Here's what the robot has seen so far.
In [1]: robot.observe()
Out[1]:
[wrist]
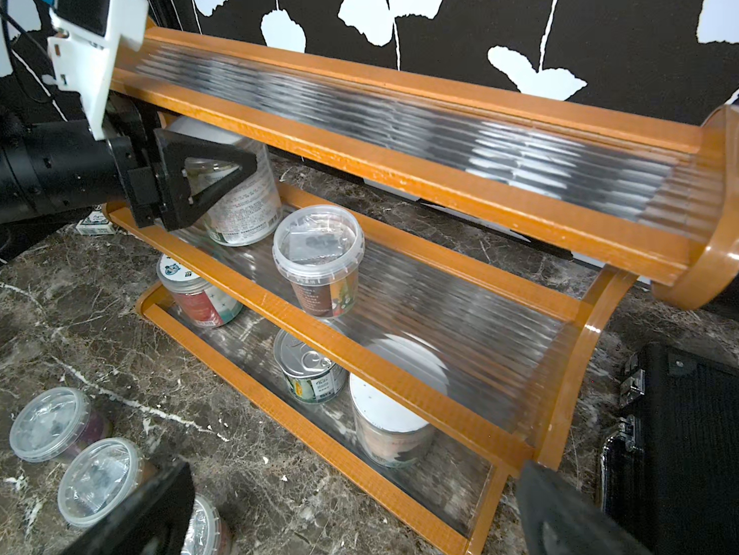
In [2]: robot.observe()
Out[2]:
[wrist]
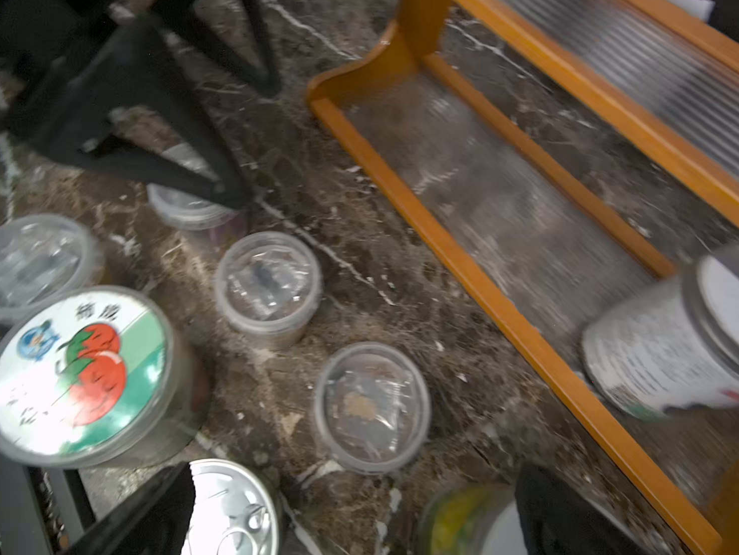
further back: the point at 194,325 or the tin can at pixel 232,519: The point at 194,325.
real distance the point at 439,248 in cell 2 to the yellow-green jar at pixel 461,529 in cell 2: 19.5 centimeters.
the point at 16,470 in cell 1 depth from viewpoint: 35.3 centimeters.
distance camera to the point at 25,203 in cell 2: 27.9 centimeters.
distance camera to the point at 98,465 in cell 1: 30.3 centimeters.
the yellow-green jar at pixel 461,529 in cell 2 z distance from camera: 16.8 centimeters.
